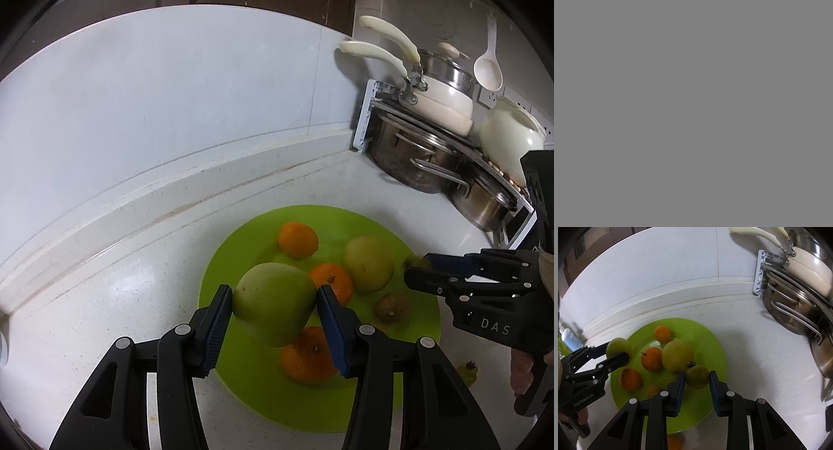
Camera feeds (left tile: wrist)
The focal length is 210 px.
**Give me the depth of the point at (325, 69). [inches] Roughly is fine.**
10 inches.

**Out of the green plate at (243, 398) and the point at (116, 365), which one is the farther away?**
The green plate at (243, 398).

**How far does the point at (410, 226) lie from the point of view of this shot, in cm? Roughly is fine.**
26 centimetres.

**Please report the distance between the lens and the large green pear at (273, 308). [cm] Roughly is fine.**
10 centimetres.

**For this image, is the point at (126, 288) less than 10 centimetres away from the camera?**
No.

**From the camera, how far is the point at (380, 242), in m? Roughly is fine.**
0.17 metres.

